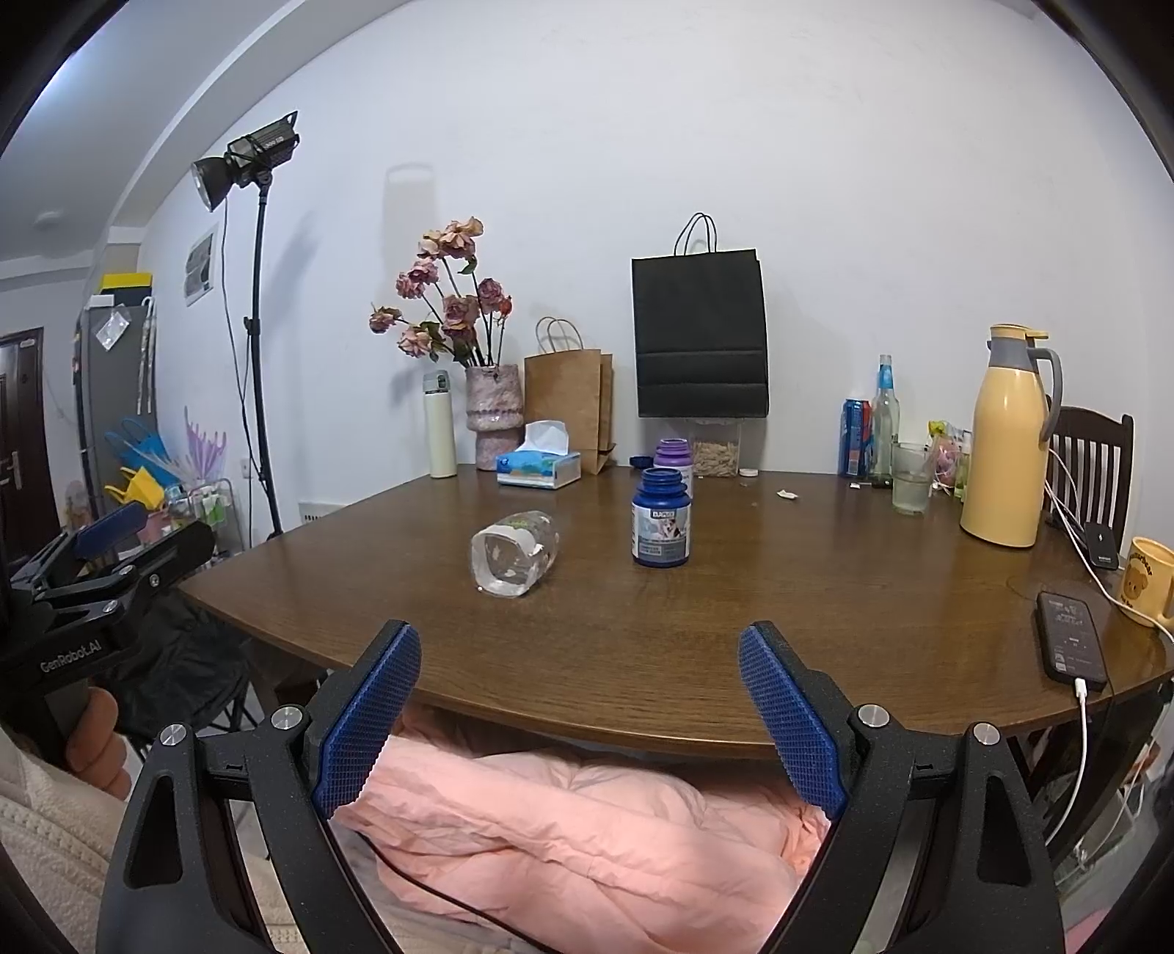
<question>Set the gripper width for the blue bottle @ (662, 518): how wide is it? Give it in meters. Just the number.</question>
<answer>0.062</answer>
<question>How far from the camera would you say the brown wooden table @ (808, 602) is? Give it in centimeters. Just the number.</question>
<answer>37.1</answer>
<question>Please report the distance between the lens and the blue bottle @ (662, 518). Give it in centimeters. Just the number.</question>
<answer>45.3</answer>
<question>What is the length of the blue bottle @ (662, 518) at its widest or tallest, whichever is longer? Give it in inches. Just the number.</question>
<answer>4.1</answer>
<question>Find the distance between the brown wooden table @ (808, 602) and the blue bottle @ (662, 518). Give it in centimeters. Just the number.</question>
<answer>16.9</answer>
